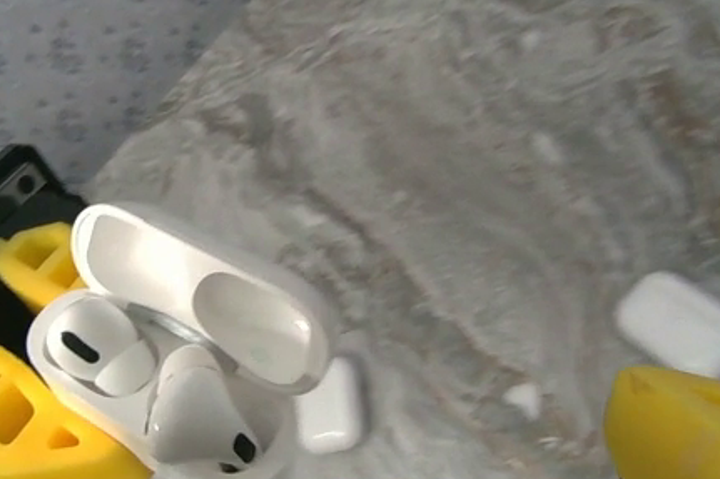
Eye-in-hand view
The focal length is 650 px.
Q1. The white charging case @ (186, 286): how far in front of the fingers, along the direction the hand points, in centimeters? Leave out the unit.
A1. 3.4

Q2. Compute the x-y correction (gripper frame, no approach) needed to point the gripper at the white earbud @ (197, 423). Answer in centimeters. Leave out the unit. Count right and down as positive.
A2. -1.5, 2.0

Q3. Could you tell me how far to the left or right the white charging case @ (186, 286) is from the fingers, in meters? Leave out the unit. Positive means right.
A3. -0.019

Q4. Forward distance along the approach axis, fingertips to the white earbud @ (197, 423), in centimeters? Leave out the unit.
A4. 1.5

